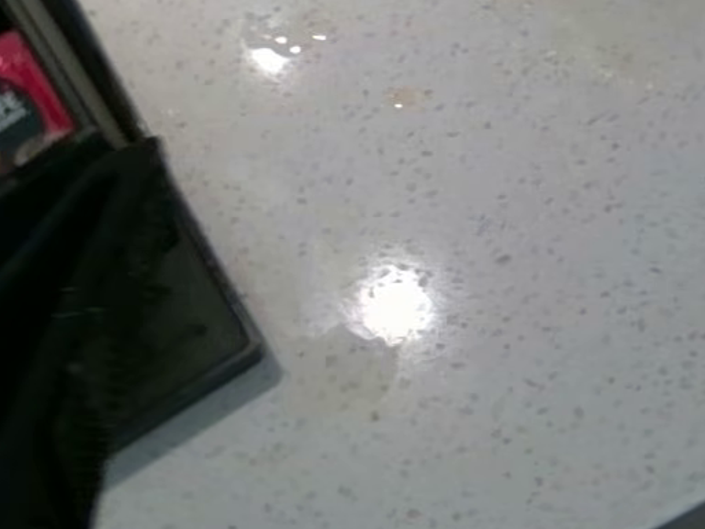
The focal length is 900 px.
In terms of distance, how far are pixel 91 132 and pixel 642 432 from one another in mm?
216

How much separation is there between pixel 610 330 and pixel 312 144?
0.141m

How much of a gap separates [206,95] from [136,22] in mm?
58

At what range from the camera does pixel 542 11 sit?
36.7 centimetres

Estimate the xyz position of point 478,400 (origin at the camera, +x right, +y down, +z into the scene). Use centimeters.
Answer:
(4.5, 4.7, 31.6)

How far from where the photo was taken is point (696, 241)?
0.319 meters

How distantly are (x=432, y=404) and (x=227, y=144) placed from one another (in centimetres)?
14.2

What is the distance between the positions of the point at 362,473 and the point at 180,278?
0.104 meters

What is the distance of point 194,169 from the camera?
0.376 m

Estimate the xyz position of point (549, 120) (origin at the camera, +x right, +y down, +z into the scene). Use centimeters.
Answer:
(7.8, -5.8, 34.8)

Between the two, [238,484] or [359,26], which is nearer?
[238,484]

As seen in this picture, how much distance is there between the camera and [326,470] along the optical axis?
31.8 centimetres

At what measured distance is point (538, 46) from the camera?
0.362 meters

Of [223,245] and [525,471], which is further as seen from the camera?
[223,245]

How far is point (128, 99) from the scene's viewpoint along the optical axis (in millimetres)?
392

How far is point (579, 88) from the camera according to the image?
0.351m

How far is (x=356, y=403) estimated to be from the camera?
0.325 m

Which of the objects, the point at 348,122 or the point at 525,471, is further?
the point at 348,122

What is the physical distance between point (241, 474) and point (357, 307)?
7.4cm

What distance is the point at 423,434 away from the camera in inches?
12.43

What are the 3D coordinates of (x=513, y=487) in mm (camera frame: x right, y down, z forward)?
(55, 75, 303)
